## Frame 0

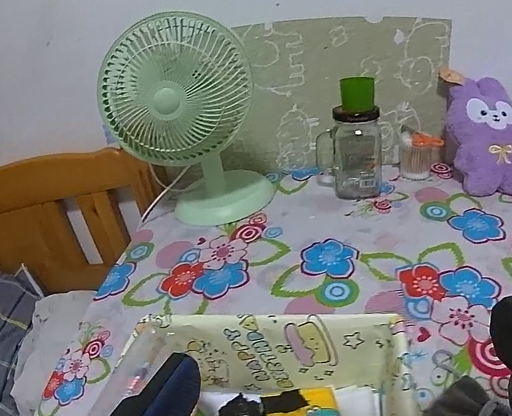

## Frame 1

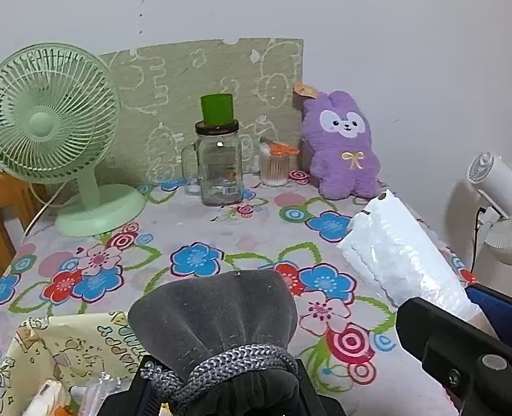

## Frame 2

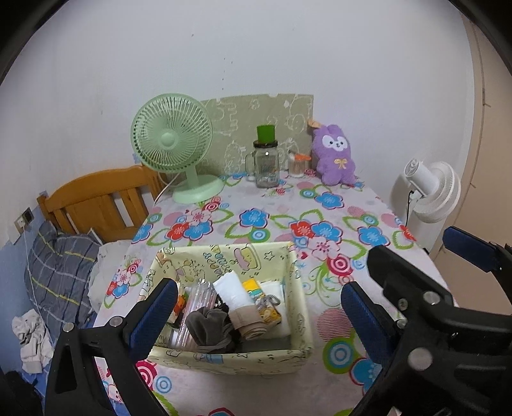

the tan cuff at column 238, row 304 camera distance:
212 millimetres
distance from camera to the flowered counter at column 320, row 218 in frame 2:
461 millimetres
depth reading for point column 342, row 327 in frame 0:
236 millimetres
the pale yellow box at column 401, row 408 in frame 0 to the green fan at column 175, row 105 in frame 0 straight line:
413 millimetres
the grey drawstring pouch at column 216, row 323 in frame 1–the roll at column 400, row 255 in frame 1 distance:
71 millimetres
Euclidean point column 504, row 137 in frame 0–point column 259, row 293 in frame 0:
454 millimetres
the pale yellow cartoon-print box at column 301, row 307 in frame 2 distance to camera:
184 millimetres
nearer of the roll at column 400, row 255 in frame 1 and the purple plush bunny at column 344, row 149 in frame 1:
The roll
